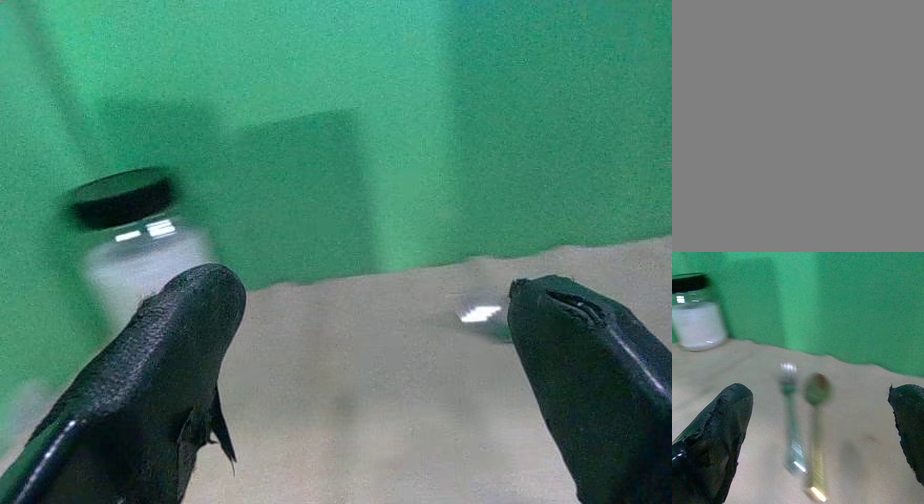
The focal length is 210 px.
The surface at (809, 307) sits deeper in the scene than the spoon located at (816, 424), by 4 inches.
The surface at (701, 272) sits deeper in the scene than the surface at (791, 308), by 4 inches.
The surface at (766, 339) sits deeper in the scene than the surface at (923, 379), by 7 inches.
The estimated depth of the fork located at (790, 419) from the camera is 11 inches.
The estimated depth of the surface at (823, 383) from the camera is 13 inches.
